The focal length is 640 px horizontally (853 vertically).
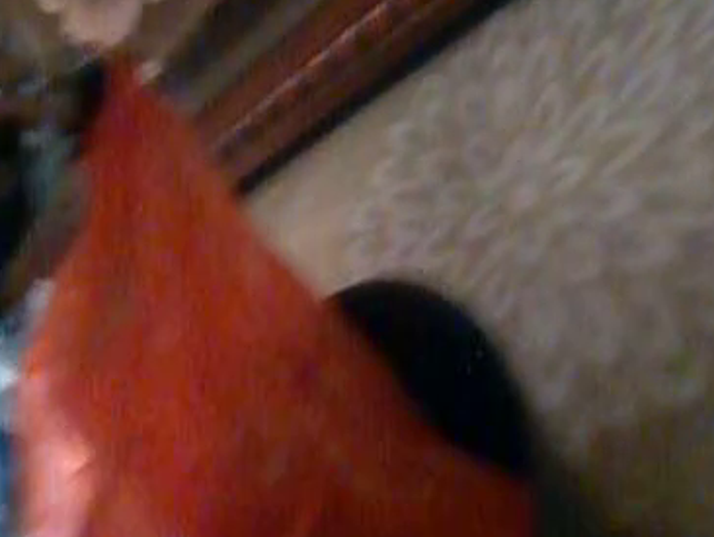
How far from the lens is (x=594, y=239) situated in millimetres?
596

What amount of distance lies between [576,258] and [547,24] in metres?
0.242

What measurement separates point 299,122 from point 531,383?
0.380 metres

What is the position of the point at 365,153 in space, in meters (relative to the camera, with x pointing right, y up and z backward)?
(0.008, 0.108, -0.838)

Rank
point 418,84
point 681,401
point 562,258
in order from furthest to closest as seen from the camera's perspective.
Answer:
point 418,84 → point 562,258 → point 681,401

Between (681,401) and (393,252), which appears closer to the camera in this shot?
(681,401)

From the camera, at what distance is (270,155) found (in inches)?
32.31

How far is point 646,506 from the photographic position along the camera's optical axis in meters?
0.473

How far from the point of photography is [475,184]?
70.8 centimetres

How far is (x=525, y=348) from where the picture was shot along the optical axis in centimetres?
58.9

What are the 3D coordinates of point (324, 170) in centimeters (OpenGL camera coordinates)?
(-4.7, 9.7, -87.6)

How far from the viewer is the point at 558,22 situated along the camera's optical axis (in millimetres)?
735

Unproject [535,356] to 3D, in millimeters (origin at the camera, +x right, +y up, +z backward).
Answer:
(157, -60, -579)

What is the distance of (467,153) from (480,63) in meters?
0.098

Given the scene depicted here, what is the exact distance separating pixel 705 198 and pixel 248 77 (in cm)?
47.9

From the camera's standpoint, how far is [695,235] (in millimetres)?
545

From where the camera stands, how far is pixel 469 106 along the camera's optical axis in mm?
763

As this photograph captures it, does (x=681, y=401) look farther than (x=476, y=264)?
No

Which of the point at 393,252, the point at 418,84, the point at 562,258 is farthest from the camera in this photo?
the point at 418,84

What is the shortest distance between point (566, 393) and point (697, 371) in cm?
9.7

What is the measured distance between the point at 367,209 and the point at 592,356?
1.066 ft

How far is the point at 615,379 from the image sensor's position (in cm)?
52.9

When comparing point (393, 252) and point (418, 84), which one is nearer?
point (393, 252)
